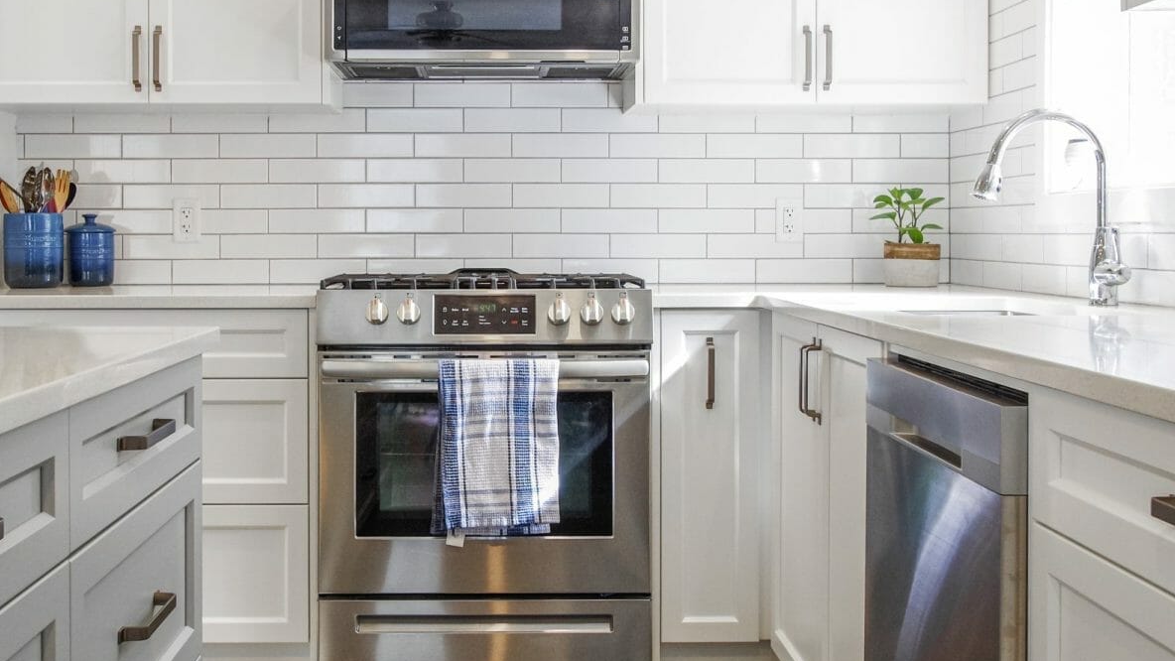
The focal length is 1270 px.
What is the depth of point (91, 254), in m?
3.445
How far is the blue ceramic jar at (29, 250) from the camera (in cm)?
332.4
